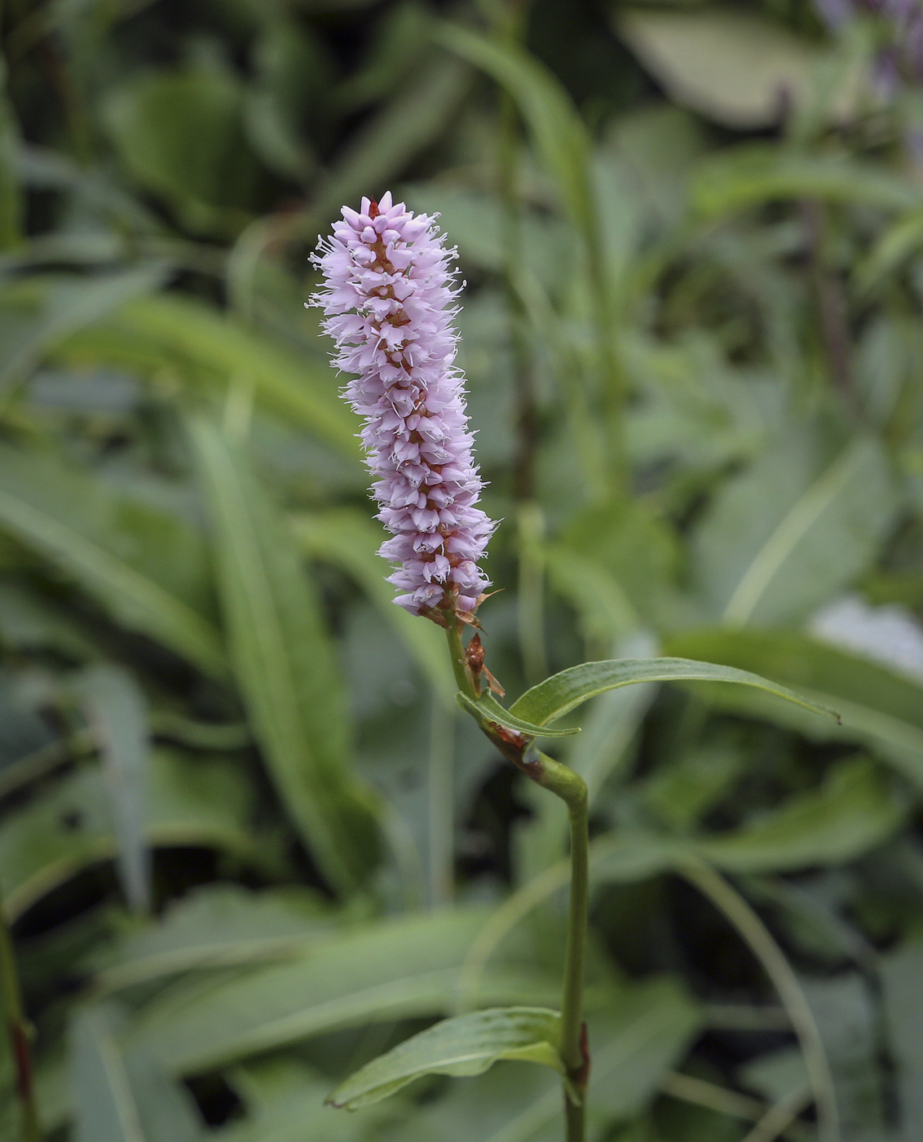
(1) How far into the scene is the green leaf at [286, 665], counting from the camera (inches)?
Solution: 11.7
